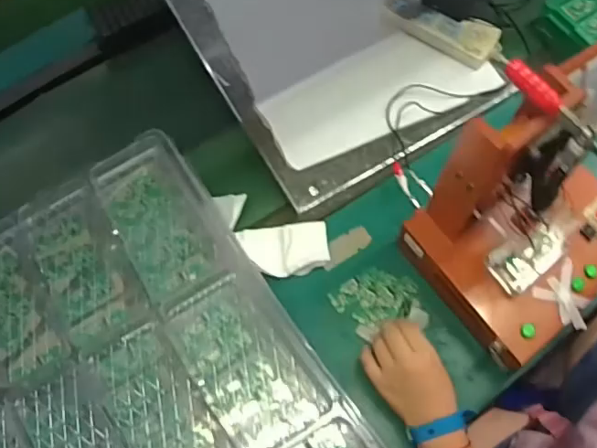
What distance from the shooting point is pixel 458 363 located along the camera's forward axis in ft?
2.143

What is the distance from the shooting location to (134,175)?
0.629 meters

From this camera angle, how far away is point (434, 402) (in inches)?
21.55

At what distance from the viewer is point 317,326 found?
2.172 ft

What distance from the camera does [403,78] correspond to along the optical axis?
772 mm

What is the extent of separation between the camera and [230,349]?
0.545 m

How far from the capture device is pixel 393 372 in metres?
0.556

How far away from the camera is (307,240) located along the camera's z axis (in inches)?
27.64

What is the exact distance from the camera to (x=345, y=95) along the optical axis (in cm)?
77.4
